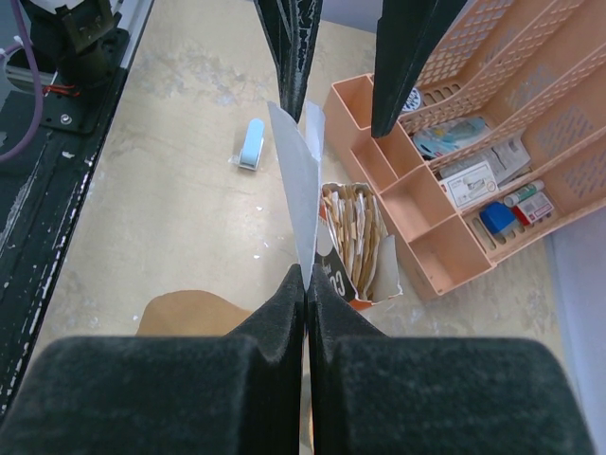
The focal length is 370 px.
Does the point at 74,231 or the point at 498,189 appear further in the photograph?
the point at 498,189

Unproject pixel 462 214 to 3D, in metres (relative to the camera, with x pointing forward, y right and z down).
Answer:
(0.559, 0.231, -0.027)

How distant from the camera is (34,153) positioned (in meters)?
0.482

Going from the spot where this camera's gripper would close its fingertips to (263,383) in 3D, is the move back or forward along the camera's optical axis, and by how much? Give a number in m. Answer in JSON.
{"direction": "back", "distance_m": 0.104}

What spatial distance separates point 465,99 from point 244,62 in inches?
14.44

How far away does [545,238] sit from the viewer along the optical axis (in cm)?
63.4

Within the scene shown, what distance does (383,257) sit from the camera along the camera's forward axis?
0.414 metres

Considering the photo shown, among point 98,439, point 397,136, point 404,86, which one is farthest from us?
point 397,136

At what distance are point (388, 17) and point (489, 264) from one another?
1.286ft

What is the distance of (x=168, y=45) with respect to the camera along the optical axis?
1.970 feet

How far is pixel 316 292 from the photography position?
111mm

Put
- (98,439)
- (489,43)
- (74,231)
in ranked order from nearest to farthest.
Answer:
(98,439) < (74,231) < (489,43)

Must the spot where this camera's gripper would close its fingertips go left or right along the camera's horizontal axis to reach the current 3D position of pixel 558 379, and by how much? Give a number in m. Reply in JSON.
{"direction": "right", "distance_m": 0.023}

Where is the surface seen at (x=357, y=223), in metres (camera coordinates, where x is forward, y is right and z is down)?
(0.401, 0.052, -0.010)

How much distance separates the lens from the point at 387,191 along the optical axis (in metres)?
0.536

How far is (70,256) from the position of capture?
0.453 m

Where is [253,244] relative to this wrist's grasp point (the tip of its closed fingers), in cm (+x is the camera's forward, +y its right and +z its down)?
(36.0, -7.5, 0.0)

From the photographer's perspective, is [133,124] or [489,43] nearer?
[133,124]

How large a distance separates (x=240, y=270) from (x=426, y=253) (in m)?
0.276

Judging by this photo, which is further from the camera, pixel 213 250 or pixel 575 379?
pixel 575 379

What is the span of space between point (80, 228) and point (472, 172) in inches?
21.84

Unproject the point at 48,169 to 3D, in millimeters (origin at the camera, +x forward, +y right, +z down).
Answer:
(482, -342, -83)

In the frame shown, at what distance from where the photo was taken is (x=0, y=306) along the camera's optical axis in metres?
0.414

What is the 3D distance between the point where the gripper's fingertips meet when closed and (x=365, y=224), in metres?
0.264

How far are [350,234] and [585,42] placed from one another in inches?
17.17

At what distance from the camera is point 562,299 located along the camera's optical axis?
591 millimetres
